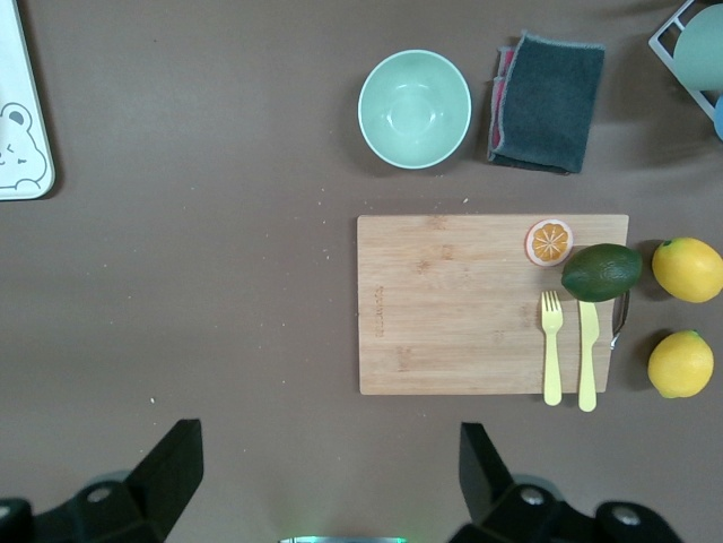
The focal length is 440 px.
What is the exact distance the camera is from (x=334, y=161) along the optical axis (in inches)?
20.80

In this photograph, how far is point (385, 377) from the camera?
57.9 cm

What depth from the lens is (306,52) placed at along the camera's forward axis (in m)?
0.501

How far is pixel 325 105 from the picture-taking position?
51.4cm

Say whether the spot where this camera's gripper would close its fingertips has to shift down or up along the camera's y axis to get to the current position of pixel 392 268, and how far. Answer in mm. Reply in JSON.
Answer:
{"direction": "up", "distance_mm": 66}

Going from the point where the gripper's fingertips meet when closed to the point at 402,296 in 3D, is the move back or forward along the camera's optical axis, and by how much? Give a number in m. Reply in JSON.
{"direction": "forward", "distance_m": 0.389}

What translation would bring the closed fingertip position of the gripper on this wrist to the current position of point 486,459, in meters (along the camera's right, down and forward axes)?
(0.045, -0.007, -0.042)

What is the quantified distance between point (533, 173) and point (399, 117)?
0.177 m

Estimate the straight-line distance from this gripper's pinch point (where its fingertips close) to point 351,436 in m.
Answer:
0.484

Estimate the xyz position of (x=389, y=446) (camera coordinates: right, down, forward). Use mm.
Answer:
(35, 246, 620)

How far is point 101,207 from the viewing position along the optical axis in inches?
21.50

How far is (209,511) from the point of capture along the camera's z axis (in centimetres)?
65.3

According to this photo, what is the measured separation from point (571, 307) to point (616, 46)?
307 mm

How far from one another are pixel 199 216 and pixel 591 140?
486 millimetres

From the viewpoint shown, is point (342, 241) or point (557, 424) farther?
point (557, 424)

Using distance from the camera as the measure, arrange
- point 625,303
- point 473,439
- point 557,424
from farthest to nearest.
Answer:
1. point 557,424
2. point 625,303
3. point 473,439

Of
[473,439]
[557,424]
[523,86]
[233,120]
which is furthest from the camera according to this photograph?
[557,424]

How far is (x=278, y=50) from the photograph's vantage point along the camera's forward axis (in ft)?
1.644

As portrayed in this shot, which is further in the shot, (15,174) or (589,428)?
(589,428)

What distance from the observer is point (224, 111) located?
51.7cm

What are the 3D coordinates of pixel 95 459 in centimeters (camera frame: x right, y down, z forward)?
(-39.3, 27.2, 63.3)

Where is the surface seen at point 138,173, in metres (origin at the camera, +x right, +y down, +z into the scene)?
(-0.279, -0.123, 0.536)

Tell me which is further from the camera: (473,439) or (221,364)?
(221,364)

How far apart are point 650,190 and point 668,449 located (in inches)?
14.51

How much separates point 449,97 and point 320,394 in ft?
1.344

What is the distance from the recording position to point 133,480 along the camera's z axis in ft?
0.373

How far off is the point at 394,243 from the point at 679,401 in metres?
0.452
